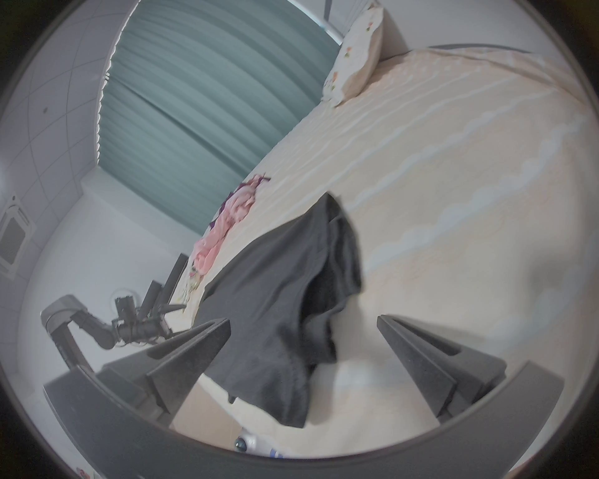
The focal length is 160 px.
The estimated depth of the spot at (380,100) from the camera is 26.3 cm.
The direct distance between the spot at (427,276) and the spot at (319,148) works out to 35.7 cm.
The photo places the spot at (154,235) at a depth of 213.6 cm.
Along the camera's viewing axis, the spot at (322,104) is 76.5 cm out.
